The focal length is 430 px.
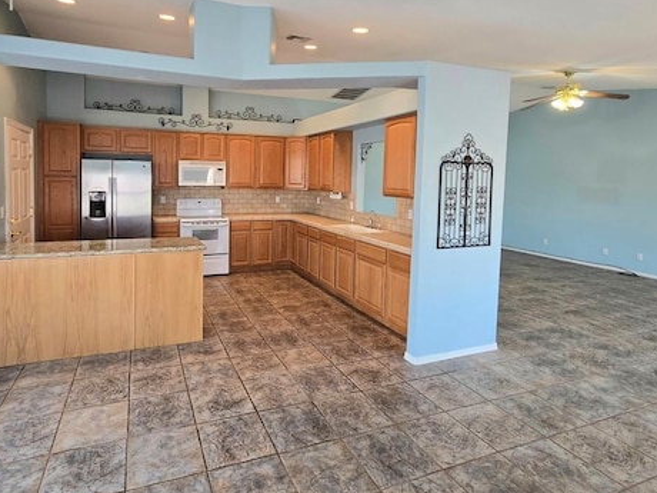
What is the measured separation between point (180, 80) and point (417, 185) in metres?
2.11

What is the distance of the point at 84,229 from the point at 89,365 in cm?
266

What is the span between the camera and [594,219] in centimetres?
790

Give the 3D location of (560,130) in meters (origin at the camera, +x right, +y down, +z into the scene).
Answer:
(4.10, -2.08, 8.26)

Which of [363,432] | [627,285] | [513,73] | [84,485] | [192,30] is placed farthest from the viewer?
[627,285]

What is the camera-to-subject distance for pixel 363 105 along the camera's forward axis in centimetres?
506

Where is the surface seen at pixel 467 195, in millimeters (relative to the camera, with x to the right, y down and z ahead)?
(1164, -441, 3853)

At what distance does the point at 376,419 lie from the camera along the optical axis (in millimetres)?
2788

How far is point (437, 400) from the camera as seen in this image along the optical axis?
311 cm

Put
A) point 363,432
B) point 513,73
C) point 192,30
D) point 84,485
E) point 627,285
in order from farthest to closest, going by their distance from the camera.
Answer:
point 627,285
point 513,73
point 192,30
point 363,432
point 84,485

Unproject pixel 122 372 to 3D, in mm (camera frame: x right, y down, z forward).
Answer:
(-1575, 958, 3154)

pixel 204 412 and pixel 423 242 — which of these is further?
pixel 423 242

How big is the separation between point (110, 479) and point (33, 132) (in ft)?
14.3

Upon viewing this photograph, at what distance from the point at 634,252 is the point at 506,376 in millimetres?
5211

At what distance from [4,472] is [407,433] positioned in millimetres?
2168

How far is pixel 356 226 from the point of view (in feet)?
19.0

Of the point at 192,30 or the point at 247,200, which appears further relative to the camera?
the point at 247,200

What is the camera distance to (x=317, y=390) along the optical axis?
3084 millimetres

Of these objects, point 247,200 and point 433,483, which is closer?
point 433,483

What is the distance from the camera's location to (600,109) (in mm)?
7611

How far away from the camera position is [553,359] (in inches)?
157

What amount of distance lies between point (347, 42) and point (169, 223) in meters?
3.42

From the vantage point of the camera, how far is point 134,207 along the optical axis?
5567 mm
